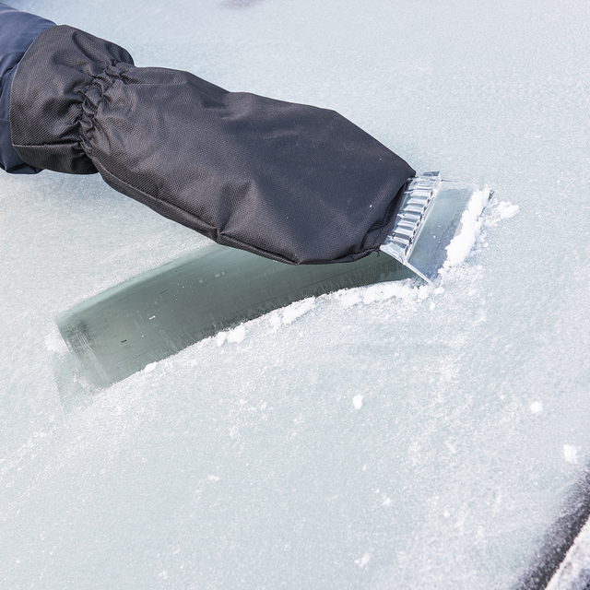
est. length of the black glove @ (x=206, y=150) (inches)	13
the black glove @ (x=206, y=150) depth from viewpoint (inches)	26
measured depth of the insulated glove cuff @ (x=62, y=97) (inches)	27
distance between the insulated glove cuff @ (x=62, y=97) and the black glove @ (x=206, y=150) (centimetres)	13
